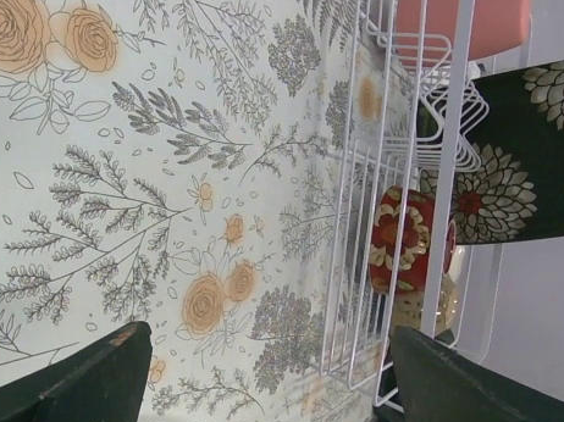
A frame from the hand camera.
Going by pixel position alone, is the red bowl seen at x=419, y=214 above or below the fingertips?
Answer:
above
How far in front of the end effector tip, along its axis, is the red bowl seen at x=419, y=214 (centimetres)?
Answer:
26.1 cm
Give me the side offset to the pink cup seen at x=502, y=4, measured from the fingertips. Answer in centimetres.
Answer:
right by 18.3 cm
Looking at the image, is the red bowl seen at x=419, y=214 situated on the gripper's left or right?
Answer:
right
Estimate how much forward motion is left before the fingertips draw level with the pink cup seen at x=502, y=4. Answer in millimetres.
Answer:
332 mm
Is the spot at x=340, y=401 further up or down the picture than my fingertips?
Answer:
down
